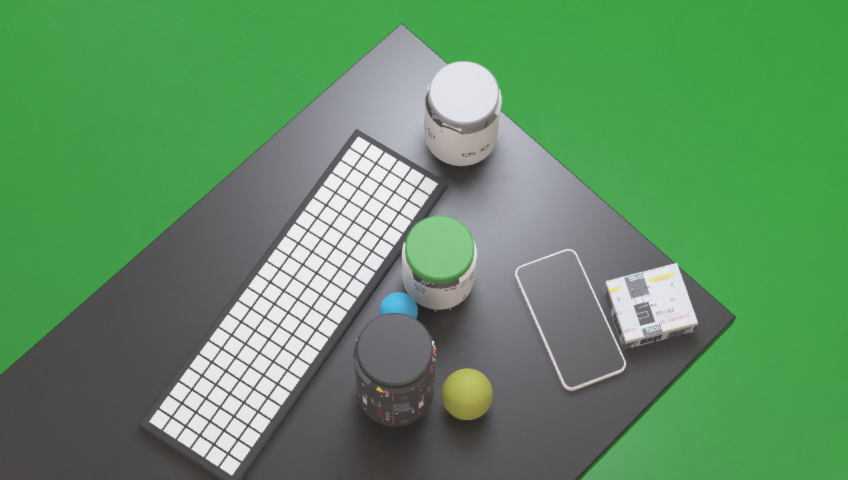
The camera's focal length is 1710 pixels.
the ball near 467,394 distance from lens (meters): 1.86
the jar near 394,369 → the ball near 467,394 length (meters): 0.12
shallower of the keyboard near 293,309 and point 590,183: keyboard near 293,309
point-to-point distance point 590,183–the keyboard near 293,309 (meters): 1.04
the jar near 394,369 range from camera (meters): 1.77
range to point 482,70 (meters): 1.95
